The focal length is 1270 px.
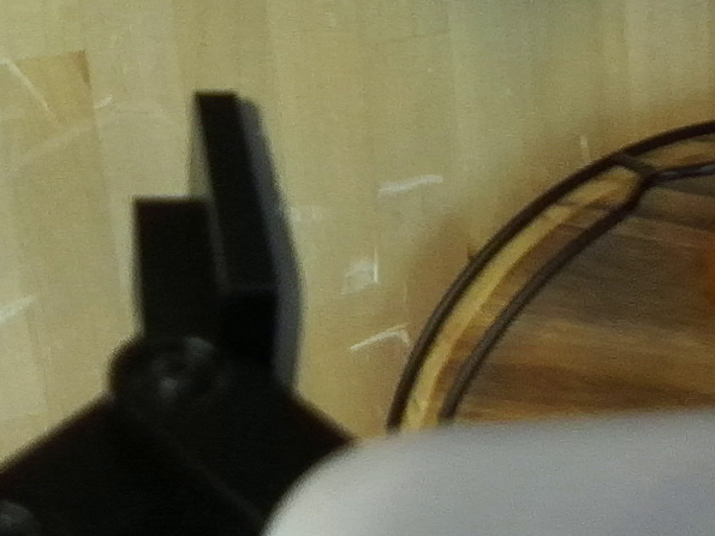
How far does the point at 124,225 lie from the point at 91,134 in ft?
0.101

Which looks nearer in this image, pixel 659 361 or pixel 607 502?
pixel 607 502

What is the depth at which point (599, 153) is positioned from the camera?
0.425 meters

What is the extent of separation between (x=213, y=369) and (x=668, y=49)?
342 millimetres

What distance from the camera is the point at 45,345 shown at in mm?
390

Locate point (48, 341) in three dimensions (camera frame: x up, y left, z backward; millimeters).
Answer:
(-24, 96, -390)

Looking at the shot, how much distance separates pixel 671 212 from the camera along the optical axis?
0.409 meters

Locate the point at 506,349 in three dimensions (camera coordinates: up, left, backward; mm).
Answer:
(-24, -43, -407)

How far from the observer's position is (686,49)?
0.423 m

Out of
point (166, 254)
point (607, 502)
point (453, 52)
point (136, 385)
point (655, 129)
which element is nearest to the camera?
point (607, 502)

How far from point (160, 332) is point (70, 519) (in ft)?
0.067

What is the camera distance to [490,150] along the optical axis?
0.414 metres

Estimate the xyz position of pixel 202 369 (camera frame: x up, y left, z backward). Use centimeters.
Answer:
(-0.8, 1.3, -10.6)

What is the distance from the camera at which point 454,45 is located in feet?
1.312

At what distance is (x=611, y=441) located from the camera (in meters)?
0.084

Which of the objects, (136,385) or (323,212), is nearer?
(136,385)

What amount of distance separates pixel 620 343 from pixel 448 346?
0.054 m

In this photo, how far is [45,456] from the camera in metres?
0.104

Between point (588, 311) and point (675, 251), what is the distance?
32 mm

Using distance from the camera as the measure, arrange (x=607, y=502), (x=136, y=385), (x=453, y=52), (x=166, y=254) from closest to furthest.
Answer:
(x=607, y=502), (x=136, y=385), (x=166, y=254), (x=453, y=52)

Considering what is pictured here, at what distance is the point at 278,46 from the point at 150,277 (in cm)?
26.8

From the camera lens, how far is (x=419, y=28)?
1.295 ft

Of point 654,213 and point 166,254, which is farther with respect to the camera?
point 654,213
